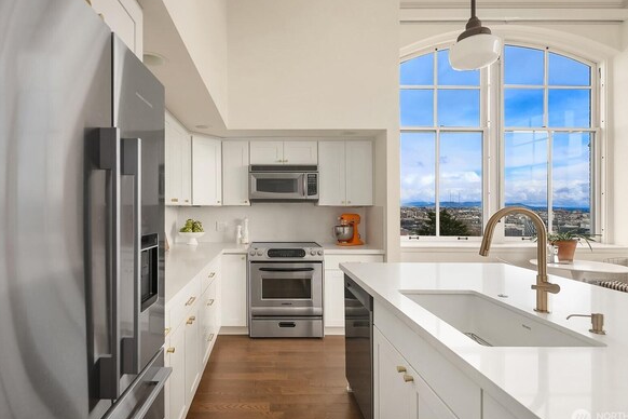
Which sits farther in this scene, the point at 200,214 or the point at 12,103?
the point at 200,214

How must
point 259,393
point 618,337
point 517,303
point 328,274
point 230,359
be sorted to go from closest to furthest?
1. point 618,337
2. point 517,303
3. point 259,393
4. point 230,359
5. point 328,274

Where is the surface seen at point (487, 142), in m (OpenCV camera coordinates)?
(2.10, -0.82, 4.57)

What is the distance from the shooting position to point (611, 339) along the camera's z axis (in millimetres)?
1036

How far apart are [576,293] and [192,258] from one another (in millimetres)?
2582

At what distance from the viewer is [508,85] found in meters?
4.60

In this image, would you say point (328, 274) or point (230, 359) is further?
point (328, 274)

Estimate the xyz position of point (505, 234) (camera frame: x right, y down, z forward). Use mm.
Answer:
(2318, 307, 4562)

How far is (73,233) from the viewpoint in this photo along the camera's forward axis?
2.22ft

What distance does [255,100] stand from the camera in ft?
12.4

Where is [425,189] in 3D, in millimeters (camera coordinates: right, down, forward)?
(1364, -244, 4620)

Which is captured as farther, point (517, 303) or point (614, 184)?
point (614, 184)

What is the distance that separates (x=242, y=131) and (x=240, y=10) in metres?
1.17

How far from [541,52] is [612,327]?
15.2ft

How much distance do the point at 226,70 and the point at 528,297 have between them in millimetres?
3193

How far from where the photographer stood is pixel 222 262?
12.8 ft

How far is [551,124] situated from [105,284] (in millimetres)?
5261

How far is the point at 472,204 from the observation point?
4.61 meters

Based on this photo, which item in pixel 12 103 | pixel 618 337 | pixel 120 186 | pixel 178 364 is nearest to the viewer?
pixel 12 103

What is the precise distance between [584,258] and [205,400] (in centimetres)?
426

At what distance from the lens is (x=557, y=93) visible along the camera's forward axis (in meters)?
4.66

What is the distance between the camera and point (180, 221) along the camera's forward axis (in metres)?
4.35

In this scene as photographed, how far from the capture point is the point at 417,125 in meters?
4.63
